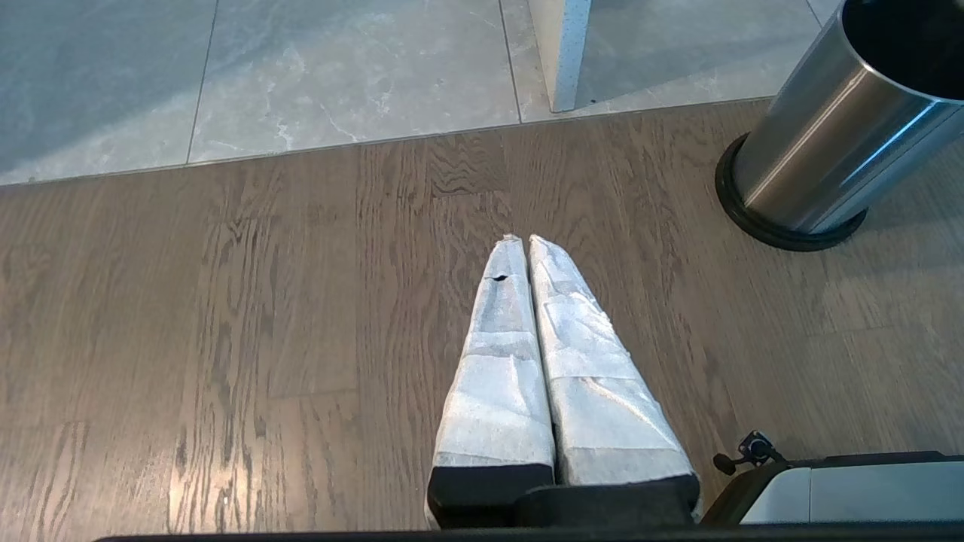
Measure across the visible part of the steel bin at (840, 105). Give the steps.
Physical span ≈ 18.2 cm
Opposite edges: (794, 69), (916, 165)
Apparent span = √((916 - 794)² + (165 - 69)²) = 155 px
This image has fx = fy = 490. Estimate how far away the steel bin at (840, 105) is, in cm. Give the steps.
Depth = focal length × physical span / apparent span = 490 × 18.2 / 155 = 57.5 cm
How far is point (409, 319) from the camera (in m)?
0.74
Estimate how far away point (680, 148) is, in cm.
84.4
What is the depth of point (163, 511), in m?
0.64
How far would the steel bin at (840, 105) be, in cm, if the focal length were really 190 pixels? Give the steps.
Depth = focal length × physical span / apparent span = 190 × 18.2 / 155 = 22.3 cm
